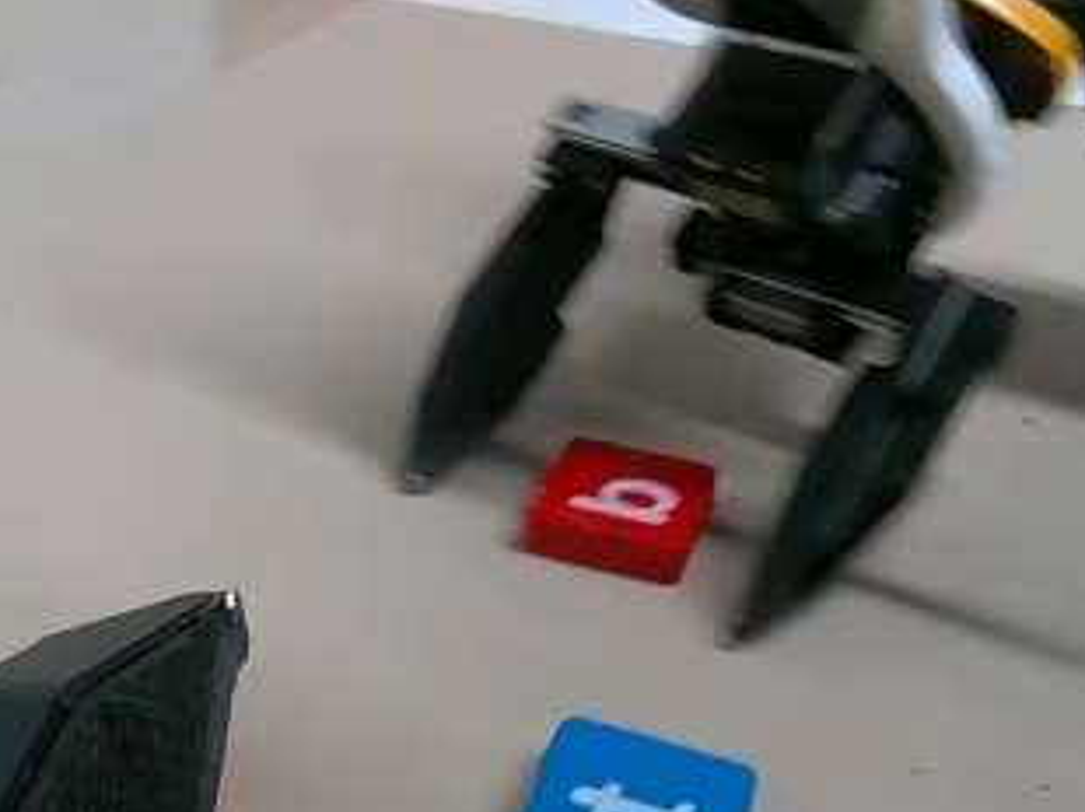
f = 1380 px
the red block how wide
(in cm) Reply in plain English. 3.1 cm
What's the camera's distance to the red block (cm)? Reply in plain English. Depth: 25.0 cm.
